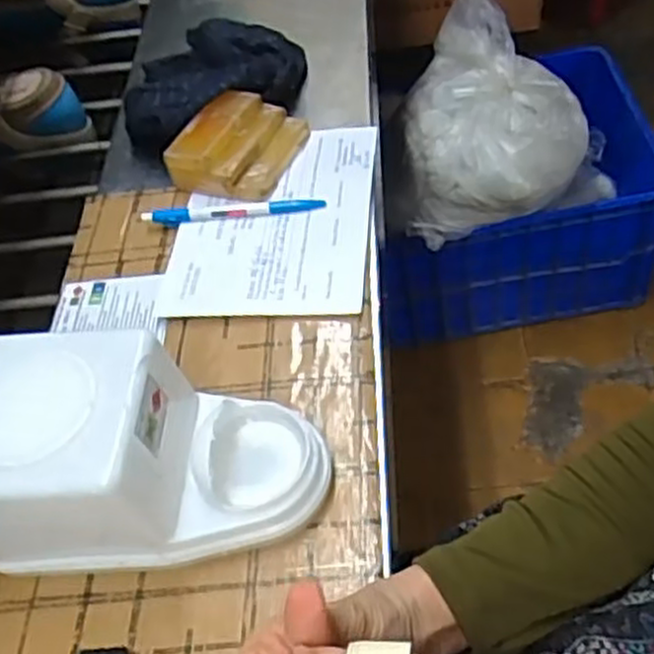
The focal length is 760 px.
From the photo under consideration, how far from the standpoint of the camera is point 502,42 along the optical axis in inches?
43.89

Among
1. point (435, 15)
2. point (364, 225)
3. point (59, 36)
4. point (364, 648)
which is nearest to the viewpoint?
point (364, 648)

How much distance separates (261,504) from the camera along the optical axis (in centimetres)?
42.9

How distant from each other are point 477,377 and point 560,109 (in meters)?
0.565

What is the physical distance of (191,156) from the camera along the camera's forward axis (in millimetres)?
609

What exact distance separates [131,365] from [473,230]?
0.861 metres

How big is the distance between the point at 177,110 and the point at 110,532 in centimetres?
37.3

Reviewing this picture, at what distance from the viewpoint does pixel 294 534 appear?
0.448 meters

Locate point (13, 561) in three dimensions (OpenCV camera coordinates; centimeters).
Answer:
(-17.4, 13.1, 45.5)

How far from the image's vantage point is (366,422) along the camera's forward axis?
1.578 ft

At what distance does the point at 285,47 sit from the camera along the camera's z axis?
0.710 meters

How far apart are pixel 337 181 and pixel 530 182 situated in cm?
52.6

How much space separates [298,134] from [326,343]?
22.5 cm

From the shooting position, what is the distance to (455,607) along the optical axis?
380mm

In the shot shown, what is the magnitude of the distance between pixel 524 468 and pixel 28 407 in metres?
1.011

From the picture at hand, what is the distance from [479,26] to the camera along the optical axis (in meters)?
1.118

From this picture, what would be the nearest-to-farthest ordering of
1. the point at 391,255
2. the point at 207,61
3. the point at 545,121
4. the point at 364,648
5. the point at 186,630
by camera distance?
the point at 364,648 < the point at 186,630 < the point at 207,61 < the point at 545,121 < the point at 391,255

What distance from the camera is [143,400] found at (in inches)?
15.88

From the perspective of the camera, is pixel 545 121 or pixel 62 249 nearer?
pixel 62 249

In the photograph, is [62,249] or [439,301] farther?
[439,301]

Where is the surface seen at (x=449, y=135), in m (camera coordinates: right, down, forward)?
(0.183, -0.286, 1.101)

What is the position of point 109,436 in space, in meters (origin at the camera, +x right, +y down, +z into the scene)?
(-0.104, 0.053, 0.387)

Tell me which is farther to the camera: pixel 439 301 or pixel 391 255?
pixel 439 301
